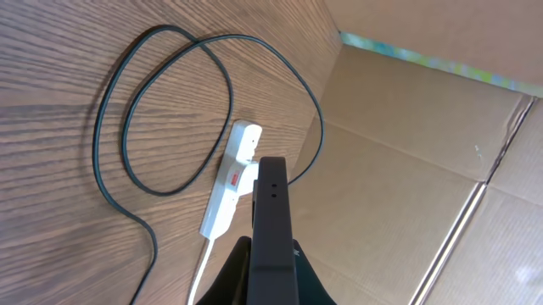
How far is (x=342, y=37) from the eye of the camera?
0.71 meters

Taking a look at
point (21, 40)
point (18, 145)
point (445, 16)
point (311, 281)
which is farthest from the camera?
point (445, 16)

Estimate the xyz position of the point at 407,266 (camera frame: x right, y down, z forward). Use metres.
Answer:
(0.349, 0.293, 0.705)

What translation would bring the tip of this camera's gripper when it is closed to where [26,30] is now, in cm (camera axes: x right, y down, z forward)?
(-15.1, -10.9, 7.4)

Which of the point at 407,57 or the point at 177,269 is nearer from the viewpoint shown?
the point at 177,269

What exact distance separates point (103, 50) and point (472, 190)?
0.76m

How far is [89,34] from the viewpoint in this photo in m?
0.20

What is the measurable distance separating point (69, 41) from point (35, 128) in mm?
66

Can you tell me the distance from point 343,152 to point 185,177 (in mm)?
492

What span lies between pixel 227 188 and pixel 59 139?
25.2 cm

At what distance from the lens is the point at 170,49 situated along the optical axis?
0.27 m

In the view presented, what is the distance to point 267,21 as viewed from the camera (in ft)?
1.29

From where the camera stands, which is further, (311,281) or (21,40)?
(21,40)

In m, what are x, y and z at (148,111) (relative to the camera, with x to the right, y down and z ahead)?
(-0.124, -0.042, 0.274)

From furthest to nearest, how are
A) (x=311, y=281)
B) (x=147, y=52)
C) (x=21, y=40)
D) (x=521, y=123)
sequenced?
(x=521, y=123)
(x=147, y=52)
(x=21, y=40)
(x=311, y=281)

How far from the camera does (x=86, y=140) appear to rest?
0.23m

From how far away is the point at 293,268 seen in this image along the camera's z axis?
0.07 metres

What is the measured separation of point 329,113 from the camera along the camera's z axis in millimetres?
761

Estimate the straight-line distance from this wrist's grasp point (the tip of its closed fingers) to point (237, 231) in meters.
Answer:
0.54

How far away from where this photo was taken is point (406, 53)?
2.137ft

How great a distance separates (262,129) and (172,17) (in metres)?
0.29

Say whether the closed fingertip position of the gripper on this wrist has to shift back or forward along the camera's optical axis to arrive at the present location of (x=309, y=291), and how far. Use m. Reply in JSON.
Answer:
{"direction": "back", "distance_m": 0.036}

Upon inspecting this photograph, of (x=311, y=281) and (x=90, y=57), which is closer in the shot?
(x=311, y=281)

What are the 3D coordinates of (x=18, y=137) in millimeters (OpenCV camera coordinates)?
(-174, -11, 187)

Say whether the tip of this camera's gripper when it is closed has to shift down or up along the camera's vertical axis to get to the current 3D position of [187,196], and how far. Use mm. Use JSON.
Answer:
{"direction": "down", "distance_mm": 28}

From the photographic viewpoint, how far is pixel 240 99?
1.354 feet

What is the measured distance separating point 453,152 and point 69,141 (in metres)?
0.73
